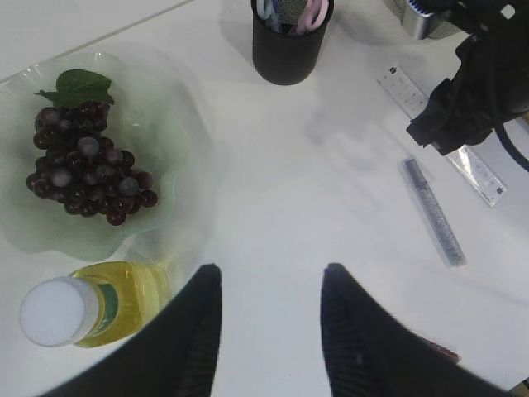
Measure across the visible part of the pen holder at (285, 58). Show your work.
Physical span ≈ 7.6 cm
Edge pixels: (253, 42), (321, 42)
Span in the image = 321 - 253 = 68 px
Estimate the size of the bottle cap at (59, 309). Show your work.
Physical span ≈ 3.9 cm
Edge pixels: (59, 277), (59, 345)
Span in the image = 345 - 277 = 68 px
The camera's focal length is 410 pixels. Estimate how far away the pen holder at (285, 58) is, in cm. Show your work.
Depth = focal length × physical span / span in the image = 410 × 7.6 / 68 = 45.8 cm
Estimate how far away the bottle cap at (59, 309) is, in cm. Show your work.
Depth = focal length × physical span / span in the image = 410 × 3.9 / 68 = 23.5 cm
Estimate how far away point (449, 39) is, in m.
0.524
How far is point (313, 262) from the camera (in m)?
0.454
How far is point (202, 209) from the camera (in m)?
0.464
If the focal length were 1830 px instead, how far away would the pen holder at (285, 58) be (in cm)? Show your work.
Depth = focal length × physical span / span in the image = 1830 × 7.6 / 68 = 204.5 cm
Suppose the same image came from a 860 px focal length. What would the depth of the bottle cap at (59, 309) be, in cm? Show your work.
Depth = focal length × physical span / span in the image = 860 × 3.9 / 68 = 49.3 cm
